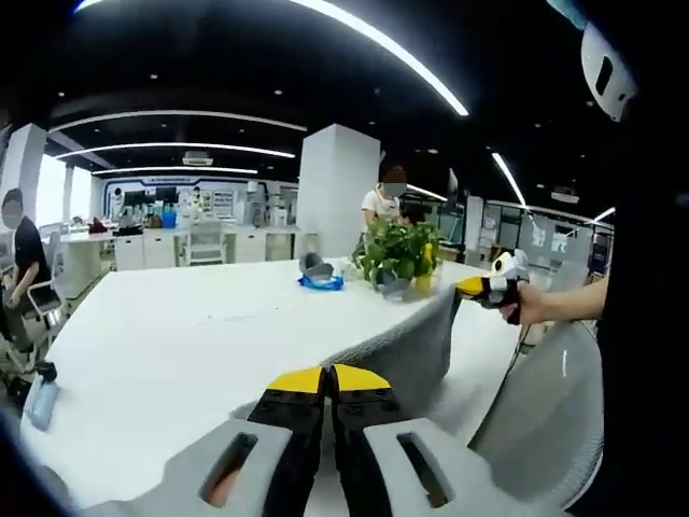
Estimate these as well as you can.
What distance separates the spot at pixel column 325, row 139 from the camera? Maybe 3.52 m.
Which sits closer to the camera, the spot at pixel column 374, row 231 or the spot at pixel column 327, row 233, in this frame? Closer: the spot at pixel column 374, row 231
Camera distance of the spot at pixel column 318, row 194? It's roughly 3.69 m from the lens.
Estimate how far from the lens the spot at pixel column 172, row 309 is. That's 0.53 m.
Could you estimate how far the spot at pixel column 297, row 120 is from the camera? Roughly 3.47 m from the viewpoint.
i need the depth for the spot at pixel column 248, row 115 It's roughly 3.17 m from the lens.
